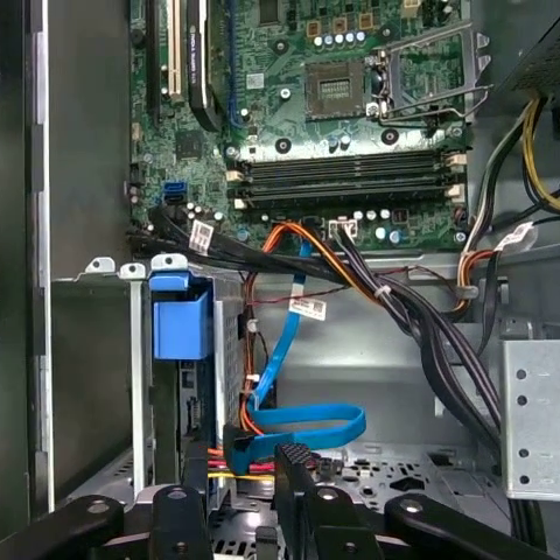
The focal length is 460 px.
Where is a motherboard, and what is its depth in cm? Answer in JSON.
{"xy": [316, 113], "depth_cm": 33.7}
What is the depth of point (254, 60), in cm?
35.1
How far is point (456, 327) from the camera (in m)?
0.255
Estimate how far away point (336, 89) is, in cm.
33.5
